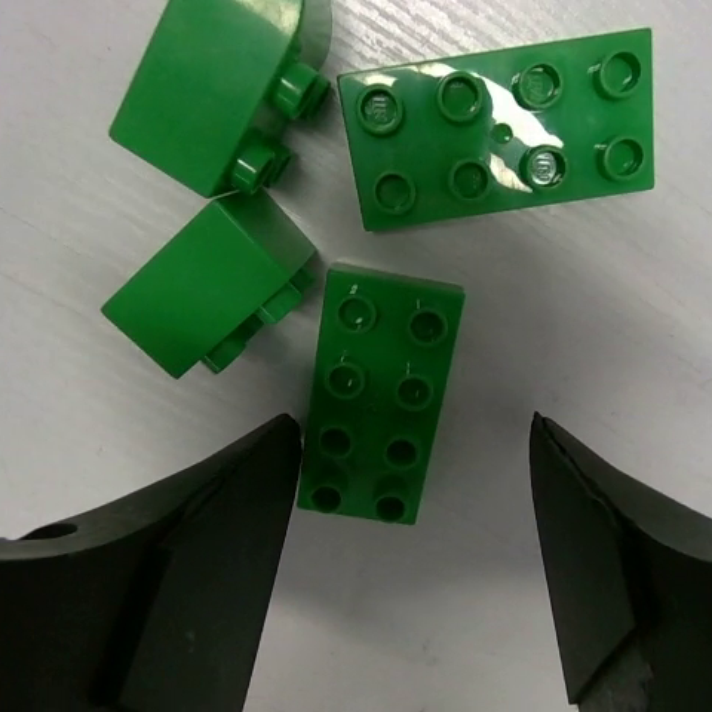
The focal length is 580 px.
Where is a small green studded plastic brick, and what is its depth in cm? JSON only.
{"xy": [537, 125], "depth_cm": 11.8}
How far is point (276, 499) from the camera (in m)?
0.128
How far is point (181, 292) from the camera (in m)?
0.107
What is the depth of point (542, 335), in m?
0.145
